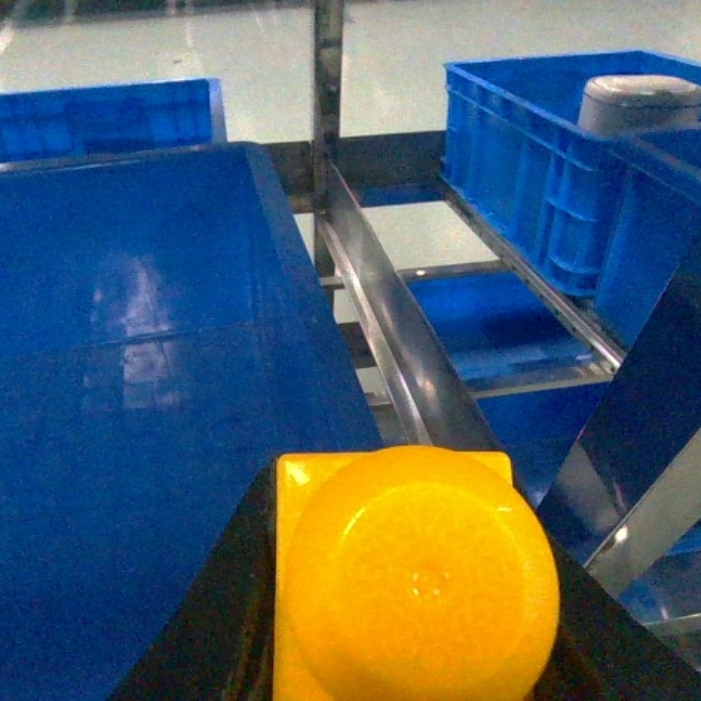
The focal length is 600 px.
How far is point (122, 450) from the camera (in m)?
0.445
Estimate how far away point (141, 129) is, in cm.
85.4
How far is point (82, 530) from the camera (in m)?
0.395
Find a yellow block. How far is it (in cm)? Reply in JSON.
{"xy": [415, 584], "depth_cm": 6.2}
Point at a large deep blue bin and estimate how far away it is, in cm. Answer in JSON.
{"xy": [51, 360], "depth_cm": 52.3}
